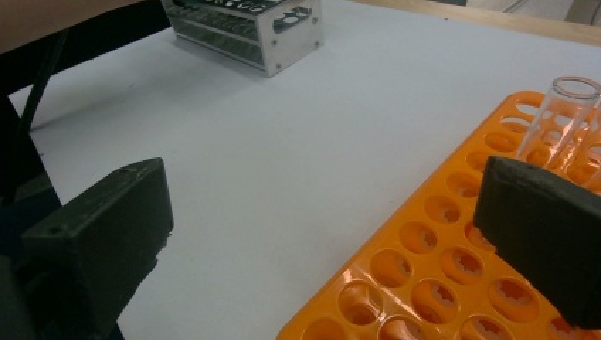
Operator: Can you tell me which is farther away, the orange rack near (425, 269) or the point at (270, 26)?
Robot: The point at (270, 26) sits farther back.
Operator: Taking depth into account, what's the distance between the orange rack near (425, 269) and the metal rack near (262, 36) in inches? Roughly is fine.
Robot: Around 12 inches.
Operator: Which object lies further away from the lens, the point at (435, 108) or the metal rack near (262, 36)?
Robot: The metal rack near (262, 36), it's more distant.
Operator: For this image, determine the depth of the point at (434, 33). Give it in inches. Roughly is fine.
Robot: About 16 inches from the camera.
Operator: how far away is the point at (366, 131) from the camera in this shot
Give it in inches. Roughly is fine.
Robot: 11 inches from the camera.
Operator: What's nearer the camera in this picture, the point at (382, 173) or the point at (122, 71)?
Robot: Pretty sure it's the point at (382, 173).
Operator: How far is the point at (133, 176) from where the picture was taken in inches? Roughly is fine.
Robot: 3 inches, roughly.
